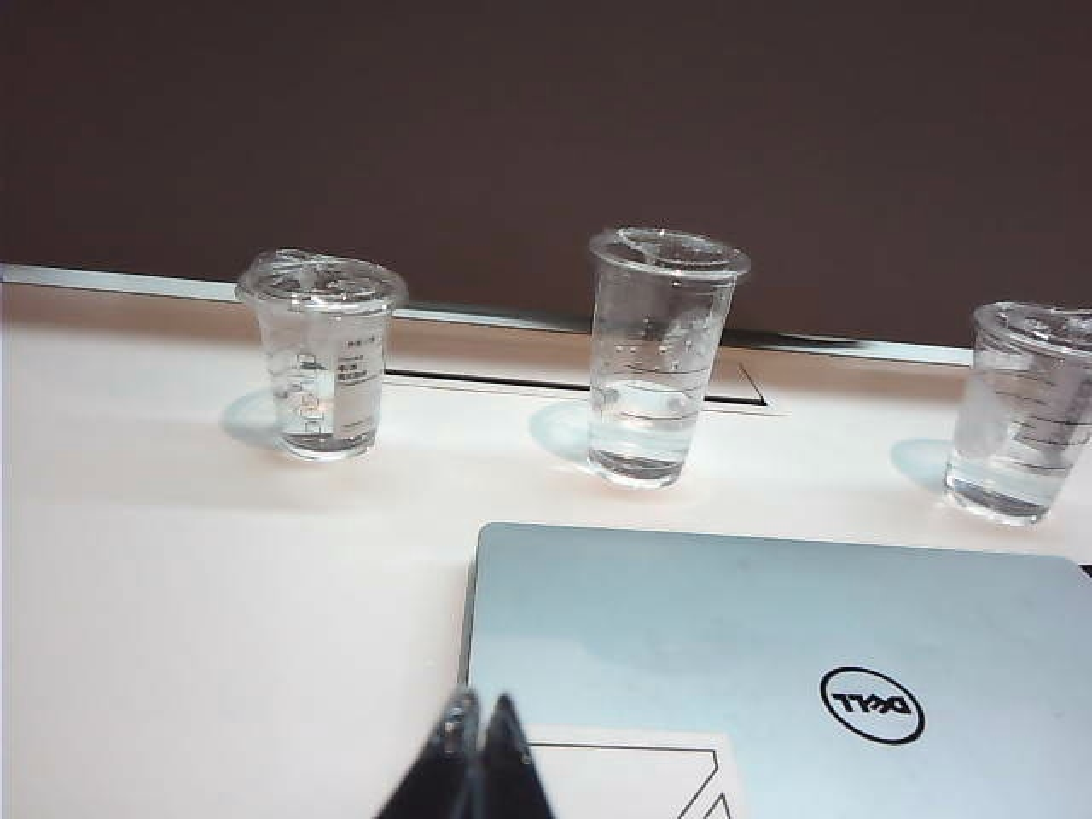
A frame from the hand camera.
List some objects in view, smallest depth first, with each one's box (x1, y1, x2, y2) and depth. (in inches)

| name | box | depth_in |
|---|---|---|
| silver Dell laptop | [464, 524, 1092, 819] | 12.9 |
| clear plastic cup | [589, 227, 749, 488] | 17.0 |
| clear plastic cup | [237, 249, 408, 461] | 17.3 |
| clear plastic cup | [945, 302, 1092, 524] | 18.6 |

